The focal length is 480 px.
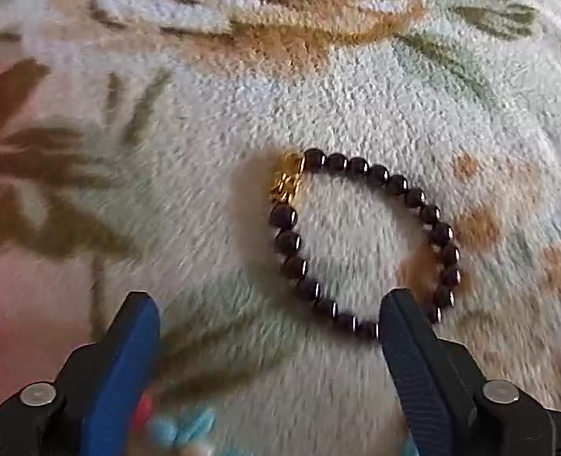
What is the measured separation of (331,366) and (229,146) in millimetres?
77

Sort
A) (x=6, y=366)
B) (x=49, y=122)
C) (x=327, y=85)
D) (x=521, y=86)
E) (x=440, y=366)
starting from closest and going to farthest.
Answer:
(x=440, y=366) → (x=6, y=366) → (x=49, y=122) → (x=327, y=85) → (x=521, y=86)

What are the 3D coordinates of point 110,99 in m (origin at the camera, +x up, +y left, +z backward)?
(0.043, 0.059, -0.153)

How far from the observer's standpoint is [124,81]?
15.6 centimetres

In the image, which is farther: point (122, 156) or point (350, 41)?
point (350, 41)

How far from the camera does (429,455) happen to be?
0.266ft

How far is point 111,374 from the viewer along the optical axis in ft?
0.283

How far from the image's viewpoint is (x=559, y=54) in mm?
206

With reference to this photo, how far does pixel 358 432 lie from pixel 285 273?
0.053m

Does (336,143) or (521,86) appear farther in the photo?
(521,86)

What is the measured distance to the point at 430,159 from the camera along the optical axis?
0.548 ft

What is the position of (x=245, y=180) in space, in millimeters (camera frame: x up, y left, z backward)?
(15, 11, -152)

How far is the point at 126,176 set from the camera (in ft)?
0.480

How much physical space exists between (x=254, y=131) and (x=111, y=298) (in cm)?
7.1

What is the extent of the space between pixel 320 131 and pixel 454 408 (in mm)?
109

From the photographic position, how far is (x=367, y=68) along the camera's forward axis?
174mm

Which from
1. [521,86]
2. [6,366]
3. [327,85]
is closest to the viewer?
[6,366]

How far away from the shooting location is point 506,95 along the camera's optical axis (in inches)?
7.31

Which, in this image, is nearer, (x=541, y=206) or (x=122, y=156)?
(x=122, y=156)

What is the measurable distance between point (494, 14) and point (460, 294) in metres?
0.147

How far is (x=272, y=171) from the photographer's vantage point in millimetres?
155

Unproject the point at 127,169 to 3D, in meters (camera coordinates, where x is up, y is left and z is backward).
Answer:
(0.018, 0.049, -0.147)

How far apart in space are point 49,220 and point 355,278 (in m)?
0.097
